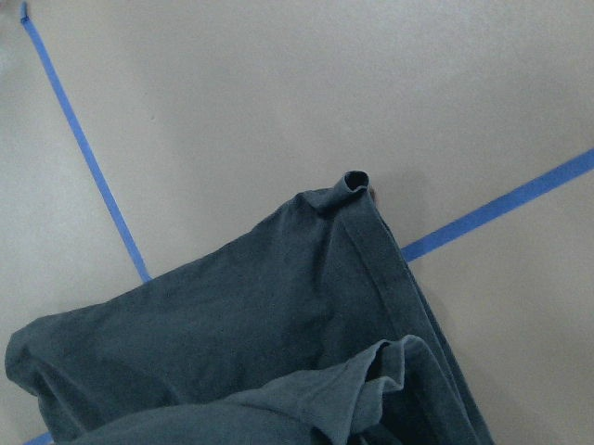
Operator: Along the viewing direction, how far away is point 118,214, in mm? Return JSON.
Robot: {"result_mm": 360}
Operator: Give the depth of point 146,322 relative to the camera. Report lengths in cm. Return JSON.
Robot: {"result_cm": 34.3}
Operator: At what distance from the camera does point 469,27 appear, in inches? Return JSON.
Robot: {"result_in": 9.9}
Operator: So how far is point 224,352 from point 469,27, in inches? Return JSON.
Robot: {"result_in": 10.6}
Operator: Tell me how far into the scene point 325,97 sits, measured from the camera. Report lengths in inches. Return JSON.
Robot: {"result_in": 11.3}
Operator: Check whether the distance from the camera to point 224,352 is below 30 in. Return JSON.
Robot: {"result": true}
